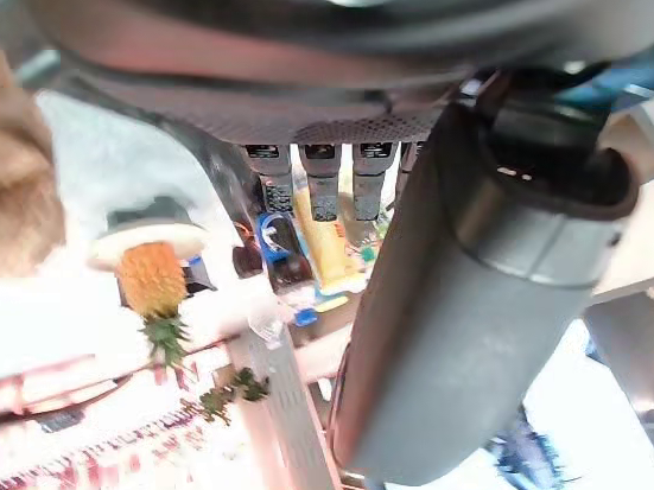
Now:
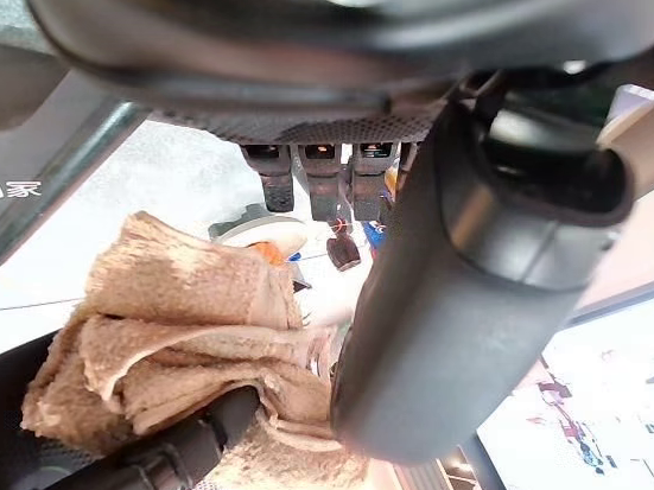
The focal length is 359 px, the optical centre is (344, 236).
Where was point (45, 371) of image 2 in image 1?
out of view
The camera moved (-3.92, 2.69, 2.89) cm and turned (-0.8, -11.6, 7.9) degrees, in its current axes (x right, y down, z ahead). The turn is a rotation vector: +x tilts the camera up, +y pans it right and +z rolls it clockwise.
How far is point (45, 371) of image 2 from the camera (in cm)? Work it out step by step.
Match in image 1: out of view, so can't triangulate
Estimated depth ≈ 11.7 cm
